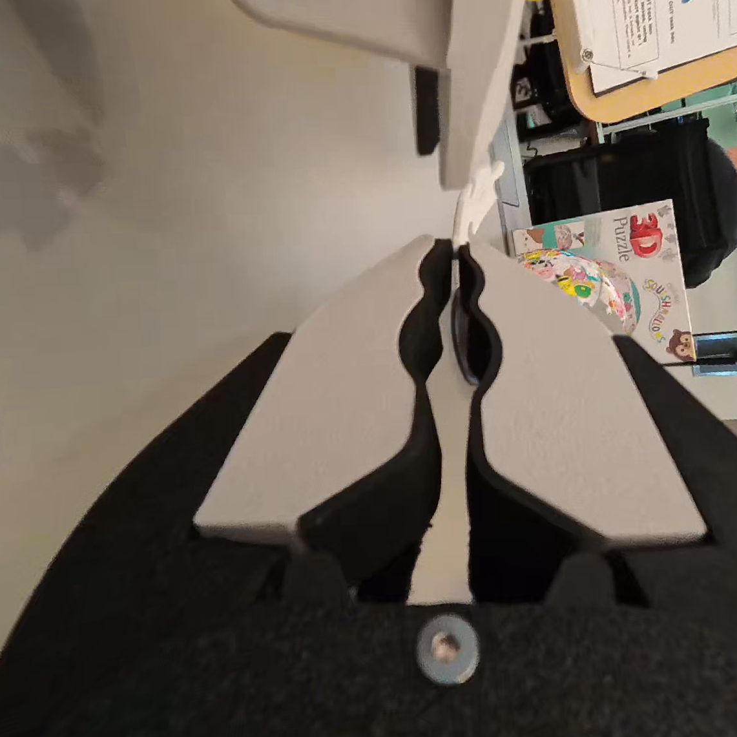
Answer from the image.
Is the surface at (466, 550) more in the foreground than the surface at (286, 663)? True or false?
false
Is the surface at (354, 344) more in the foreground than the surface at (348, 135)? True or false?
true
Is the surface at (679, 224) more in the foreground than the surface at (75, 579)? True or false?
false
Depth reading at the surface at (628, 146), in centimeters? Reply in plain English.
Somewhere near 165.4 cm.
